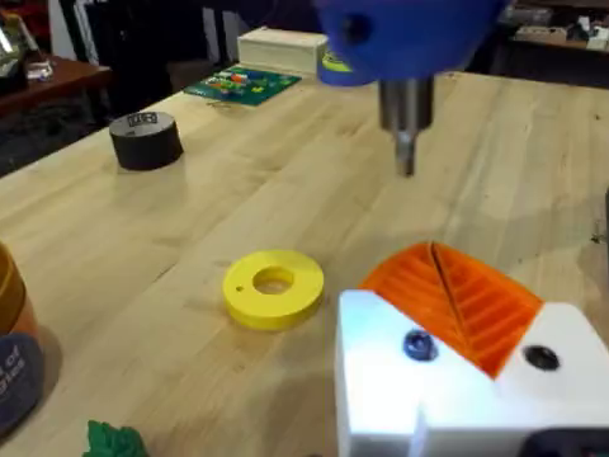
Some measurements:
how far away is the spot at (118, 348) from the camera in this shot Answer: 373 mm.
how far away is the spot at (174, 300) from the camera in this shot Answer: 416 mm.
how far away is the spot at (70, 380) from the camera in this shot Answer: 350 mm.
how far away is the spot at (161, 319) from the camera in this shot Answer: 398 mm.
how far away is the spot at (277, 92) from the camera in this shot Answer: 850 mm.
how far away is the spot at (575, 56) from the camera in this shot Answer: 1699 mm.
